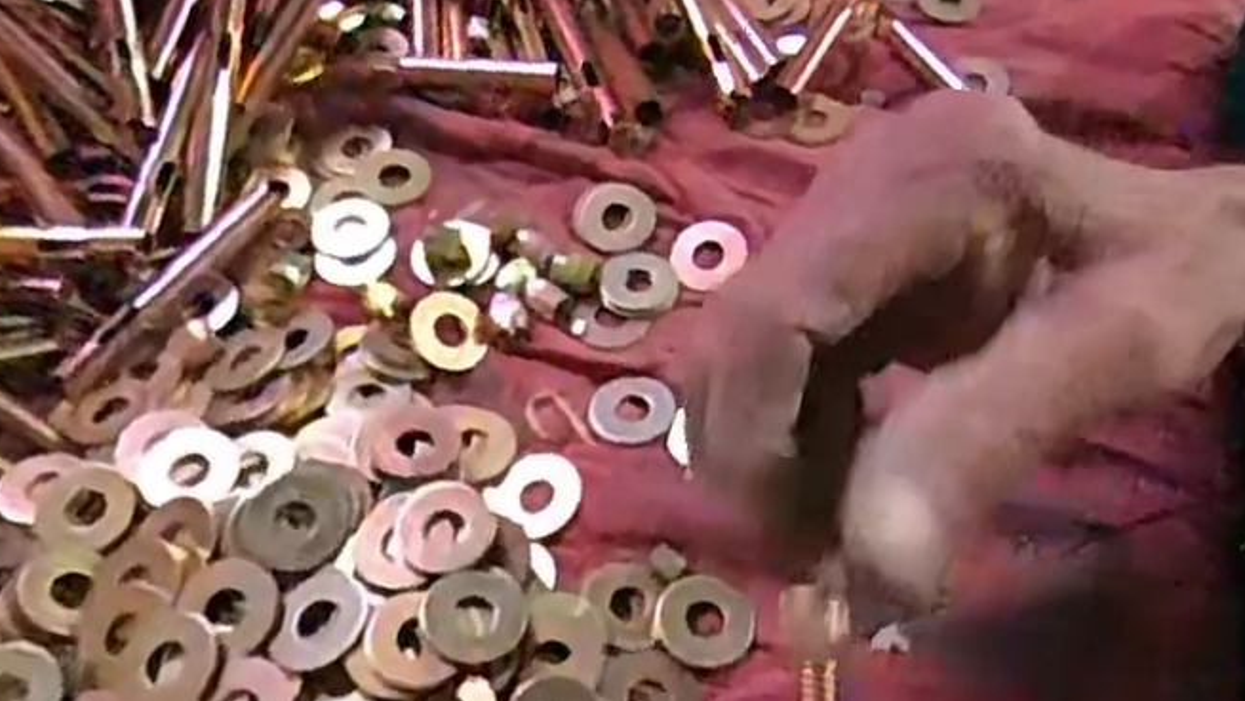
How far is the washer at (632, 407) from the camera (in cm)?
35.7
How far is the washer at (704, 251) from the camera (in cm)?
39.5
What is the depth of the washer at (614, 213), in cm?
40.5
